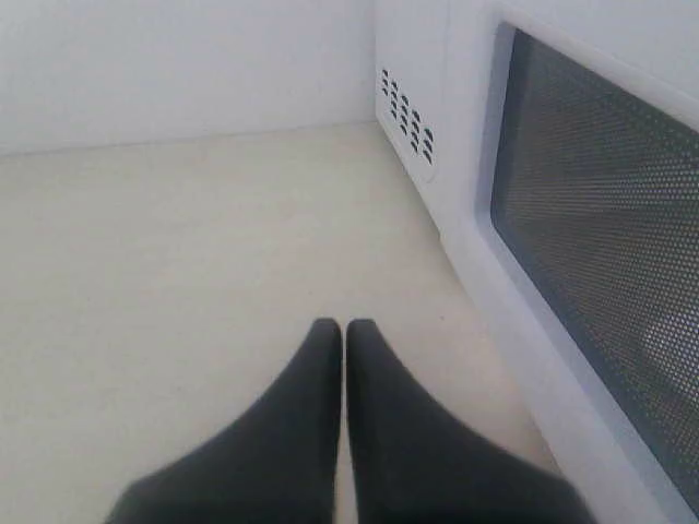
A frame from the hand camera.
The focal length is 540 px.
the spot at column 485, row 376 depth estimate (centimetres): 33.8
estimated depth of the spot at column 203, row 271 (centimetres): 44.0
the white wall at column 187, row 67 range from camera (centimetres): 59.5
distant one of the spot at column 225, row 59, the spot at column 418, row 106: spot at column 225, row 59
